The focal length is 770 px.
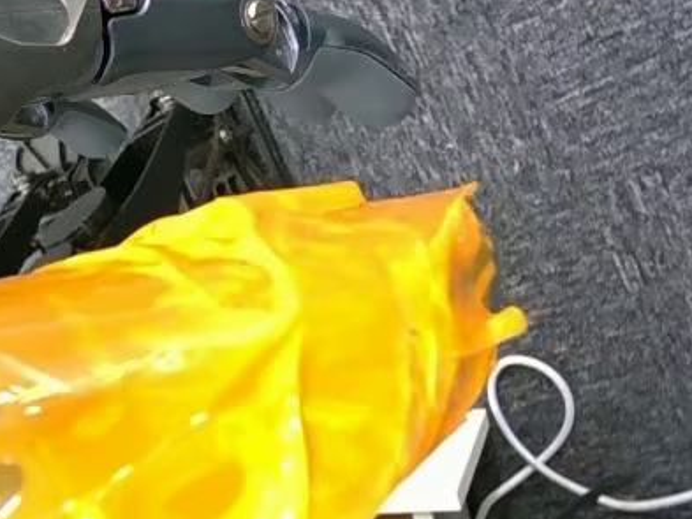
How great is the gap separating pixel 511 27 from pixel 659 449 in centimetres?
35.1

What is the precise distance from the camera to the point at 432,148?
0.654m

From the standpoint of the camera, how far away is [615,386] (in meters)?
0.650

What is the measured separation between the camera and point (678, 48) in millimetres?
589

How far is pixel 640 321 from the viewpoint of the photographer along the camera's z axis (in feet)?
2.081

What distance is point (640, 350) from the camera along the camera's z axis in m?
0.639

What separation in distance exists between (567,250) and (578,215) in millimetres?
29

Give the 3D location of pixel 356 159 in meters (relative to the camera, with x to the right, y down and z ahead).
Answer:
(0.006, -0.086, 0.674)

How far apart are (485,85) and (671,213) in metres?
0.166

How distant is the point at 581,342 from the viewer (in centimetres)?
65.0

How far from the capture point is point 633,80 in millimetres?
601

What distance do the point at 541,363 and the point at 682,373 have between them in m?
0.100

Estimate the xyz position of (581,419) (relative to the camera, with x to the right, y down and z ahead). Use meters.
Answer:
(0.189, 0.133, 0.663)

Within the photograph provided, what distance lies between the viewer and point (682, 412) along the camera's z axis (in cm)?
64.0

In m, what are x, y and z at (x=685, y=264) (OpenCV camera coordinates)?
(0.246, 0.005, 0.617)

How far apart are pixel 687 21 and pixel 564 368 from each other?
269mm

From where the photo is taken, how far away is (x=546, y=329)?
0.656 meters
